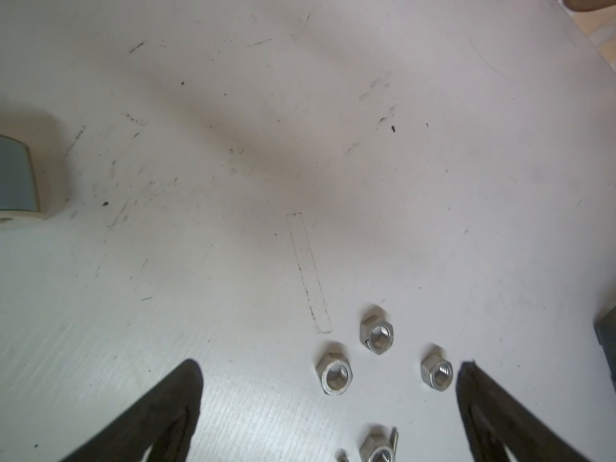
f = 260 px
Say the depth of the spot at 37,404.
15.8 centimetres.
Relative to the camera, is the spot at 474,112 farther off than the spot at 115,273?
Yes.
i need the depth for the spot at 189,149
18.4 centimetres.
